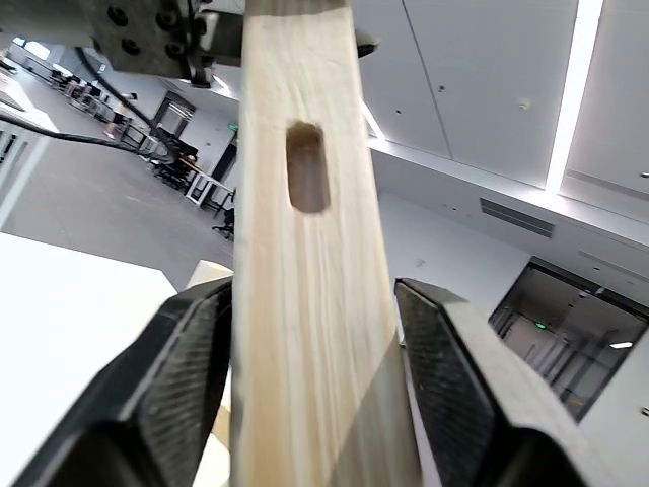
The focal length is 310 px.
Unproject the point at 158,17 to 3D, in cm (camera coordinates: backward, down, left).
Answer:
(-9.9, -7.9, 5.3)

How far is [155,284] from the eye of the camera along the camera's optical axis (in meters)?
0.72

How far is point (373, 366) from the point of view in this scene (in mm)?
77

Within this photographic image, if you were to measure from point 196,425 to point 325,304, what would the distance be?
4.0 centimetres

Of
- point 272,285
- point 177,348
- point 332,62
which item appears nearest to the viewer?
point 177,348

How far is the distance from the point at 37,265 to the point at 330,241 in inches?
26.15

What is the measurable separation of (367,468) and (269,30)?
0.448ft

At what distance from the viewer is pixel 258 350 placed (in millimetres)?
77

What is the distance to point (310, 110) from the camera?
101mm

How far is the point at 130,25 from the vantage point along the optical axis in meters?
0.10

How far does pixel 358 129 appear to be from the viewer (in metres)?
0.10

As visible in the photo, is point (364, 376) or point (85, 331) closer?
point (364, 376)

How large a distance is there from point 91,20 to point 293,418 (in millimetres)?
136

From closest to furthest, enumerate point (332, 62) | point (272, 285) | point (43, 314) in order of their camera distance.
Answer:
point (272, 285) < point (332, 62) < point (43, 314)

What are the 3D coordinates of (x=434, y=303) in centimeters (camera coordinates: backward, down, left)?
(-7.7, 1.0, -2.8)

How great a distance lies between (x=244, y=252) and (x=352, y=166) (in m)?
0.04

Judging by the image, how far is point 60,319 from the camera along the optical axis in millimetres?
452

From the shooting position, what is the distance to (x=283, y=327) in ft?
0.26

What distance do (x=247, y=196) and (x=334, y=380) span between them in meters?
0.06

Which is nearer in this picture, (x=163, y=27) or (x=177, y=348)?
(x=177, y=348)

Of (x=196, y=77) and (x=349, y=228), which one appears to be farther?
(x=196, y=77)

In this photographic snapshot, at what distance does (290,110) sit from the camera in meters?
0.10

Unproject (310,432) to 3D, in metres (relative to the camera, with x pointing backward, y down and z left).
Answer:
(-0.072, 0.039, 0.003)
